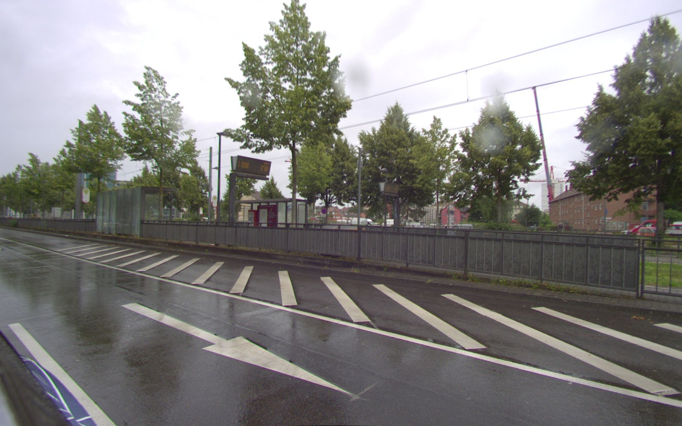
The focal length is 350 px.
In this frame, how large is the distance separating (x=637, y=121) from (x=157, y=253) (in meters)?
27.5

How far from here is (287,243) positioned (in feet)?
36.8

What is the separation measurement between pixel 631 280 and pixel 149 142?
58.6 ft

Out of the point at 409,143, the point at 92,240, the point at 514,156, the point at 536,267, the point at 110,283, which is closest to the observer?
the point at 536,267

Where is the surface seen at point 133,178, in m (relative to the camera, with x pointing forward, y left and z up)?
(72.59, 41.49, 6.60)

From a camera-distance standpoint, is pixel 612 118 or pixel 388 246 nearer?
pixel 388 246

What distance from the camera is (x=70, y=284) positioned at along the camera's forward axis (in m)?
8.16

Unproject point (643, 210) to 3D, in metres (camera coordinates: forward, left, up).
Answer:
(23.16, -20.09, 0.10)

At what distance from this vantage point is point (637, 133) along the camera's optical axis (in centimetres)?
2108

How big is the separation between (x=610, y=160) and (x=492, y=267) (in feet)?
78.4

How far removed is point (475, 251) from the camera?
742cm

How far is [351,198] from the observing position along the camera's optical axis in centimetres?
4027

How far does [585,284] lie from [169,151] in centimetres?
1732

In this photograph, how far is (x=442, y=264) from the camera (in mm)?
7925

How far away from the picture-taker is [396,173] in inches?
1346

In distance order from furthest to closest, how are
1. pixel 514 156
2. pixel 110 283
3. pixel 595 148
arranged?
pixel 514 156 → pixel 595 148 → pixel 110 283

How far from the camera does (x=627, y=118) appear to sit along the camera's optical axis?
78.4ft

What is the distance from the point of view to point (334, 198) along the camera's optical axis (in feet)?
138

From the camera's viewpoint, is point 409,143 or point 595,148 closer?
point 595,148

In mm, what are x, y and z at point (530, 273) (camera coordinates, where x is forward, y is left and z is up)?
(6750, -3714, -1144)

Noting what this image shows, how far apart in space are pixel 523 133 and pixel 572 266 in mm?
26414

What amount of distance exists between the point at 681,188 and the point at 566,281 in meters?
25.9
